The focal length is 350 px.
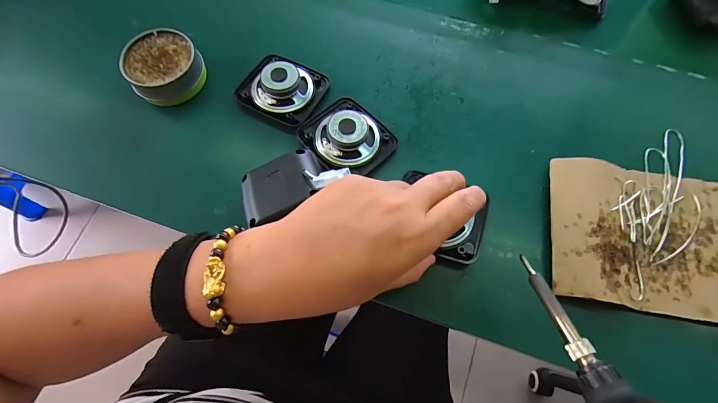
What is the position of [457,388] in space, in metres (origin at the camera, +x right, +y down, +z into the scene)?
(0.256, 0.485, 0.907)

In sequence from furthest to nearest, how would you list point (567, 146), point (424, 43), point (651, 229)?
point (424, 43), point (567, 146), point (651, 229)

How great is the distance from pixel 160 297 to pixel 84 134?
45.8 cm

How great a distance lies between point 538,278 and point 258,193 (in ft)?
0.653

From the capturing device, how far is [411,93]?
0.330m

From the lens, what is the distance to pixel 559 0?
362mm

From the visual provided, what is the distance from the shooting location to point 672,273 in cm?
26.1

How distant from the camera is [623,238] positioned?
268 millimetres

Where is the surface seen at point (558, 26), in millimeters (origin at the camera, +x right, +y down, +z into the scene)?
(215, -189, 378)

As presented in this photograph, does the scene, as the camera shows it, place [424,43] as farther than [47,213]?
No

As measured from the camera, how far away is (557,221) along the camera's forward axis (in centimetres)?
27.4

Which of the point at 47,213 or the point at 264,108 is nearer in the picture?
the point at 264,108

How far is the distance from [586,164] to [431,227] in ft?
0.580

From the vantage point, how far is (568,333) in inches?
7.62

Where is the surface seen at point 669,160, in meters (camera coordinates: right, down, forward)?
(0.259, -0.034, 0.293)

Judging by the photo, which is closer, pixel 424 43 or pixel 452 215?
pixel 452 215

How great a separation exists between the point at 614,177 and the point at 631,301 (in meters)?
0.098

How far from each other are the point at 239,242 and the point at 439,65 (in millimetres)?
255

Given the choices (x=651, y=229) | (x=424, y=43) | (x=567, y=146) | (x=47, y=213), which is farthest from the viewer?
(x=47, y=213)

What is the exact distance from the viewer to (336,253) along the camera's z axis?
190 mm

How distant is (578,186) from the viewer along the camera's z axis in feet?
0.917

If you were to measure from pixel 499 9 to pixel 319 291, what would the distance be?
1.170 ft

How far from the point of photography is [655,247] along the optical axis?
0.268 metres
